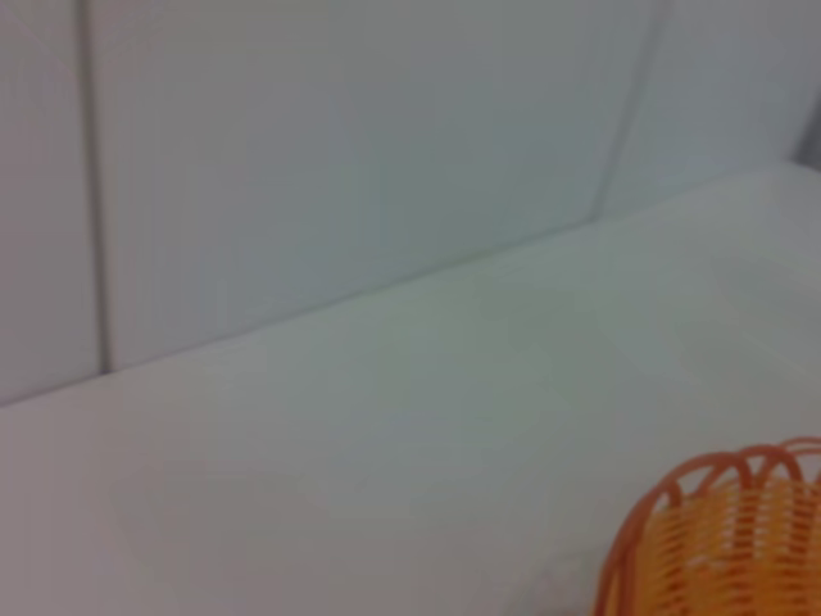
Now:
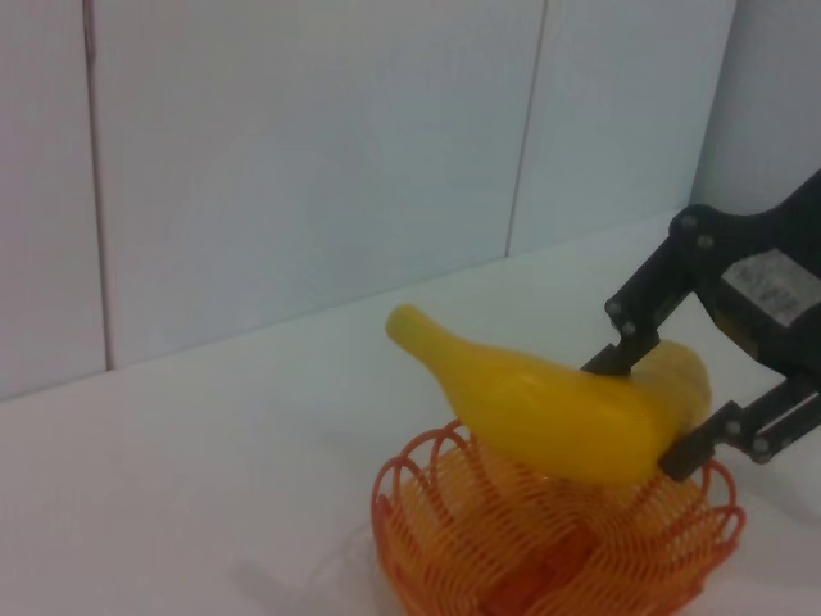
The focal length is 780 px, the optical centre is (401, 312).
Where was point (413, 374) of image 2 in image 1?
[477, 393]
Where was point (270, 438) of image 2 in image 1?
[296, 495]
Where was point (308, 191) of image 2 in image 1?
[363, 142]
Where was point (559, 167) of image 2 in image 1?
[666, 104]
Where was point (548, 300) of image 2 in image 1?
[637, 282]
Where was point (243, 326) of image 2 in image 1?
[266, 306]
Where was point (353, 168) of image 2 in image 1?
[422, 111]
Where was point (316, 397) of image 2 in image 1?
[356, 425]
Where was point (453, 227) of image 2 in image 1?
[531, 180]
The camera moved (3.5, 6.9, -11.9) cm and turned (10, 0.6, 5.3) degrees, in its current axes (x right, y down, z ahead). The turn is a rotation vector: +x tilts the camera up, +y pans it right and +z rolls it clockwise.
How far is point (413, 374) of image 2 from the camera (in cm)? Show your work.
Same point in image 1: (477, 393)
Lens distortion: small
Without the rotation = (477, 393) rotated by (-10, -0.6, -5.3) degrees = (485, 527)
Disparity in y = 527 − 374 = 153 px
Pixels from centre = 527 − 312 = 215 px
Depth = (focal length × move down − pixels from centre × move ahead) / disparity = (780 × 6.9 − 215 × (-11.9)) / 153 = (5382 − (-2558.5)) / 153 = 7940.5 / 153 = 51.9 cm
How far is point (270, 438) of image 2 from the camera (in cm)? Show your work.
Same point in image 1: (296, 495)
Lens distortion: small
Without the rotation = (296, 495) rotated by (-10, -0.6, -5.3) degrees = (306, 657)
Disparity in y = 657 − 438 = 219 px
Pixels from centre = 657 − 312 = 345 px
Depth = (focal length × move down − pixels from centre × move ahead) / disparity = (780 × 6.9 − 345 × (-11.9)) / 219 = (5382 − (-4105.5)) / 219 = 9487.5 / 219 = 43.3 cm
